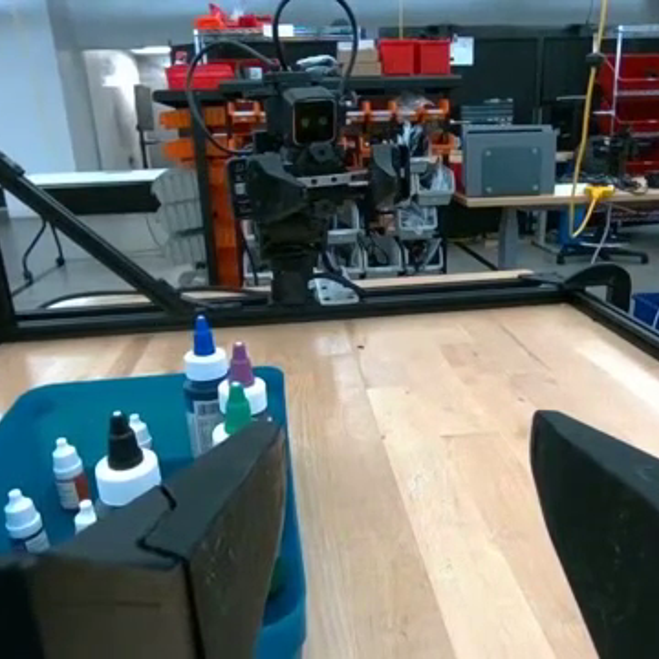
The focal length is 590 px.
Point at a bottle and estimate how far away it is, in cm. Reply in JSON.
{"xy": [24, 520], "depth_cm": 33.0}
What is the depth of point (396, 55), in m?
2.069
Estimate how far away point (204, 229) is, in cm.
269.4
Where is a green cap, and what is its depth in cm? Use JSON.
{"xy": [238, 405], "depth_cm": 29.2}
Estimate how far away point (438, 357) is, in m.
0.629
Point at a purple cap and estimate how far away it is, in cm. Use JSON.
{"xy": [238, 363], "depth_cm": 33.7}
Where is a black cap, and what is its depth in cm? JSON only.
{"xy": [125, 456], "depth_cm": 26.2}
